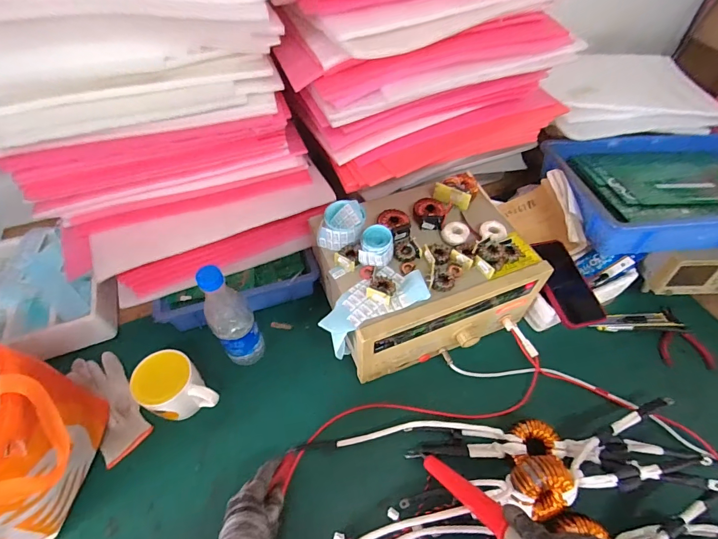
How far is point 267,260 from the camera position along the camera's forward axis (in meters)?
0.696

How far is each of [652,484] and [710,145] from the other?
0.703m

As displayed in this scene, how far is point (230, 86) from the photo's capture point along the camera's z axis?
0.533 m

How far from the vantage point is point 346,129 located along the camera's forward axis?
565mm

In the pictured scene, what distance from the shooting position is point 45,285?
671 millimetres

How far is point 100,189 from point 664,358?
99.9 cm

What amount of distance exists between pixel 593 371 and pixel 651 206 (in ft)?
1.034

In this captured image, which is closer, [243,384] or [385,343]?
[385,343]

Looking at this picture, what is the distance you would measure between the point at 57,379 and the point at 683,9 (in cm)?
166.6

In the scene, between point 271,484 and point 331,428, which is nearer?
point 271,484

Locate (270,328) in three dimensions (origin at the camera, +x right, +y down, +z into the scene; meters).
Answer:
(-0.166, 0.111, 0.705)

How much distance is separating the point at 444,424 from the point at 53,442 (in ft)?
1.649

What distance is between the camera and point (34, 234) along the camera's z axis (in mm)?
738

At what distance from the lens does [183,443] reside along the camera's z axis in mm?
581

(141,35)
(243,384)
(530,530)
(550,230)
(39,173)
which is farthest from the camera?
(550,230)

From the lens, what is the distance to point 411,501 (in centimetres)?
53.0

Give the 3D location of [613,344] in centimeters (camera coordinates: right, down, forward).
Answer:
(47.8, 14.0, 70.5)

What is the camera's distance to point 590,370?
707 millimetres

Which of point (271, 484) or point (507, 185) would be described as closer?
point (271, 484)

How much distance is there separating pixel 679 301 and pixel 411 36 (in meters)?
0.708

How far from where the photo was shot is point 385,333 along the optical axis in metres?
0.521

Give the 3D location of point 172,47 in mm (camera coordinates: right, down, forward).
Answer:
(-243, -289, 489)

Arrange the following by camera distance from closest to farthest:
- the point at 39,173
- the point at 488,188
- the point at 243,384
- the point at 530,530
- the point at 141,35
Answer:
1. the point at 530,530
2. the point at 141,35
3. the point at 39,173
4. the point at 243,384
5. the point at 488,188
